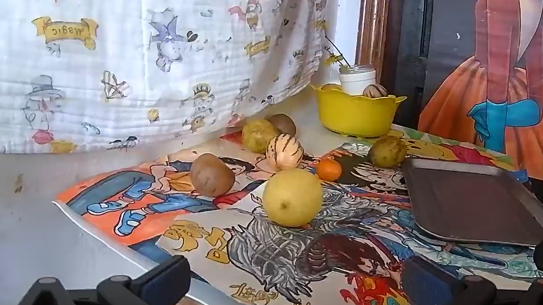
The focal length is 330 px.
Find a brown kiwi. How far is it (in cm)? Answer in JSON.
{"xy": [212, 179], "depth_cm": 33.6}
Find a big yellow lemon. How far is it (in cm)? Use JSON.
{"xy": [294, 191], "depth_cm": 29.0}
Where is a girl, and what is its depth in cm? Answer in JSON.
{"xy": [495, 105], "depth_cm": 89.7}
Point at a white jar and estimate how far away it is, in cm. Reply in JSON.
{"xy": [356, 78], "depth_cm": 67.3}
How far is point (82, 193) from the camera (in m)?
0.294
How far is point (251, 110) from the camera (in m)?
0.555
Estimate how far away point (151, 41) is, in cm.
31.7
